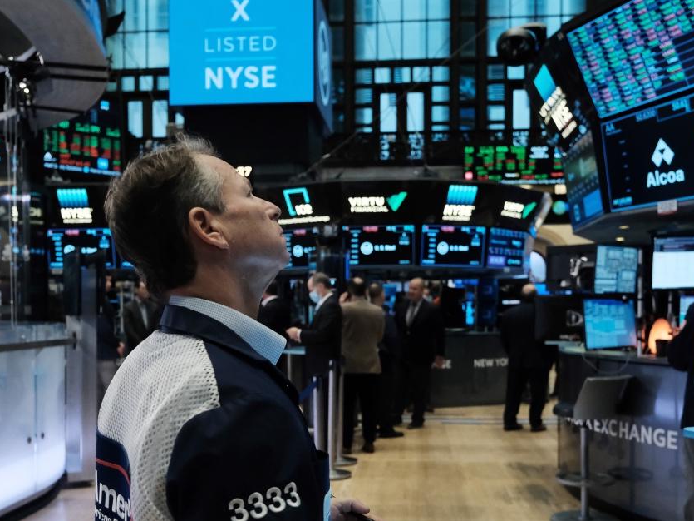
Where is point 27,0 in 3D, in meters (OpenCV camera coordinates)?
(-1.90, -1.55, 4.99)

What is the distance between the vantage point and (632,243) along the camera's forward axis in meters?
8.41

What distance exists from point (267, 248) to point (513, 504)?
489 cm

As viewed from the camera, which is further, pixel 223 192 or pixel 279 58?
pixel 279 58

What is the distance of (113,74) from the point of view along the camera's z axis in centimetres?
2009

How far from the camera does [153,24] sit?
21471 mm

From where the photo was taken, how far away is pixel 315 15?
717cm

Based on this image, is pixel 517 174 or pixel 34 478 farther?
pixel 517 174

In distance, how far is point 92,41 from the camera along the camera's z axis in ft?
19.4

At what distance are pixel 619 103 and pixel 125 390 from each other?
5179 mm

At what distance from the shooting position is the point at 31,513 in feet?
17.1

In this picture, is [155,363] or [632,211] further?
[632,211]

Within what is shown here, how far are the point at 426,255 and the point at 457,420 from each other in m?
2.90

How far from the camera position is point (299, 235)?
11929mm

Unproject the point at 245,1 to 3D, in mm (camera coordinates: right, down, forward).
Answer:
(-875, -2236, 7189)

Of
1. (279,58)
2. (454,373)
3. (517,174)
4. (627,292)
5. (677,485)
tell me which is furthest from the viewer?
(517,174)

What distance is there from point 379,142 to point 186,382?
746 inches

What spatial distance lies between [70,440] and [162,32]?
56.2 ft

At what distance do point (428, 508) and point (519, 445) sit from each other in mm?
2601

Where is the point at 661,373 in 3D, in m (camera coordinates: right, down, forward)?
(1.83, 0.66, 4.81)

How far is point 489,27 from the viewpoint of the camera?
805 inches

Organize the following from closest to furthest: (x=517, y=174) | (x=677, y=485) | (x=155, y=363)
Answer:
(x=155, y=363), (x=677, y=485), (x=517, y=174)

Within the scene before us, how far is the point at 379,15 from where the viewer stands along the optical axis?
2060cm
